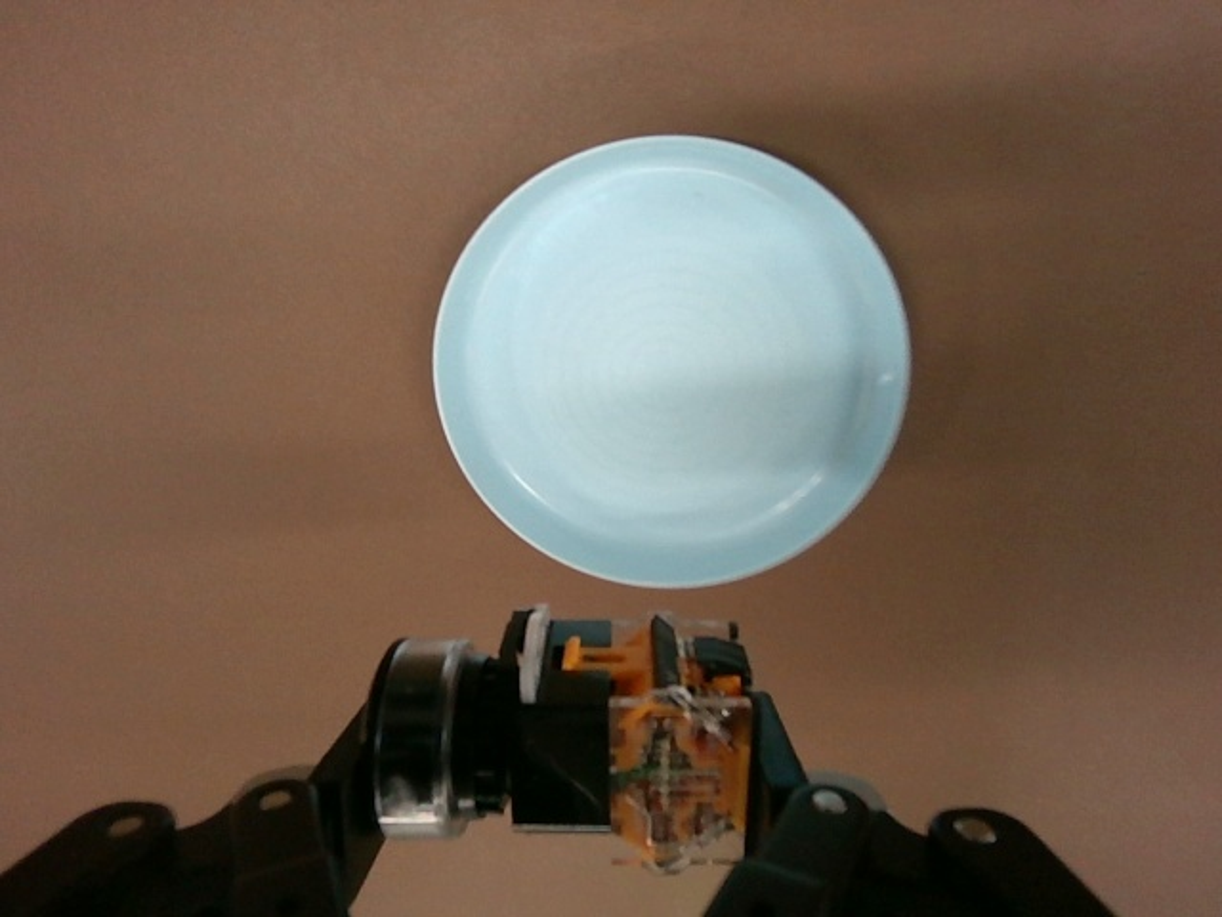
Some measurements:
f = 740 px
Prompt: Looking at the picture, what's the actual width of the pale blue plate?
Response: ~18.5 centimetres

